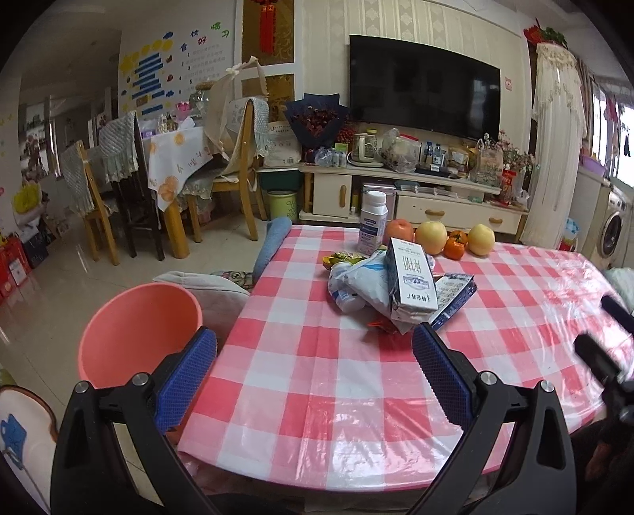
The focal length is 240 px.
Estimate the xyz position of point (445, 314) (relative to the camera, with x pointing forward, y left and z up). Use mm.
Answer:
(302, -187, -79)

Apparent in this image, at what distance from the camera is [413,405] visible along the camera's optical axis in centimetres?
23.0

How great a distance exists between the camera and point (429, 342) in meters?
0.090

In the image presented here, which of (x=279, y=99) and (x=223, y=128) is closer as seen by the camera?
(x=223, y=128)

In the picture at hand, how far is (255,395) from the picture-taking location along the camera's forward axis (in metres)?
0.246

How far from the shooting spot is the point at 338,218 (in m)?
1.619

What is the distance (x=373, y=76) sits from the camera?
131.3 centimetres

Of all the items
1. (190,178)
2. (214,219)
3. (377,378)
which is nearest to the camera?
(377,378)

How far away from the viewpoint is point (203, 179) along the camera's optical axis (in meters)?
1.323

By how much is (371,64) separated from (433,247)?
153.7cm

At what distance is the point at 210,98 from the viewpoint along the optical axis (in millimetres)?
1060

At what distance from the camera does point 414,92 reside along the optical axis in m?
1.322

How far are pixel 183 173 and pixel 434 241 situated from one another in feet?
4.286

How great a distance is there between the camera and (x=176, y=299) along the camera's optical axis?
0.335 metres

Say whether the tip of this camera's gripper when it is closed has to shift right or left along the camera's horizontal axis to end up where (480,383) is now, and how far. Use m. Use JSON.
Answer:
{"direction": "right", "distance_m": 0.055}

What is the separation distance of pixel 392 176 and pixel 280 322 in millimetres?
1357

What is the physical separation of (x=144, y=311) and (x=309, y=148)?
1.463 meters

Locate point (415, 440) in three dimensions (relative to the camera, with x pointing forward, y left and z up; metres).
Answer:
(0.190, -0.110, -0.196)

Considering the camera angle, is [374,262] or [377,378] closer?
[377,378]

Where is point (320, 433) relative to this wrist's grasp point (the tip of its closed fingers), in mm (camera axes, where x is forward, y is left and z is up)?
(78, -8, -149)

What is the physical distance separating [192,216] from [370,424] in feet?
5.197

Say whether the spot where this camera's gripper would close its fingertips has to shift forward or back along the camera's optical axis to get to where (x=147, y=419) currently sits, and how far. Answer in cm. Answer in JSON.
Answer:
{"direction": "back", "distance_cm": 8.6}

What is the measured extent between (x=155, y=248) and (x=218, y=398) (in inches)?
64.48

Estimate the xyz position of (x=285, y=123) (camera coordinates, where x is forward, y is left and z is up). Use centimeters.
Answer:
(152.9, 19.4, 96.0)

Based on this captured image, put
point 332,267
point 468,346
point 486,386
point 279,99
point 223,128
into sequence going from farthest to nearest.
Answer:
point 279,99, point 223,128, point 332,267, point 468,346, point 486,386

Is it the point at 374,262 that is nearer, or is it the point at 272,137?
the point at 374,262

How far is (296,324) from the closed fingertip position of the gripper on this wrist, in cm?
23.1
